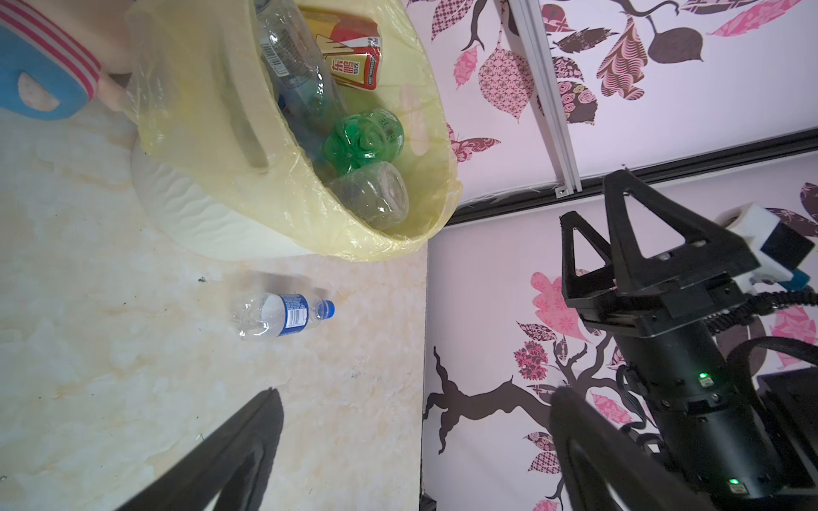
1. What are the camera-frame x, y, z coordinates of the label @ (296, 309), in cm? The axes are x right, y down, z forward.
-17.5, 9.2, 42.6
2. Please report the offset of the green bottle from the fingertips as a signed x, y, z triple in cm along the camera axes x right, y down, z forward.
-4.5, -14.2, 17.3
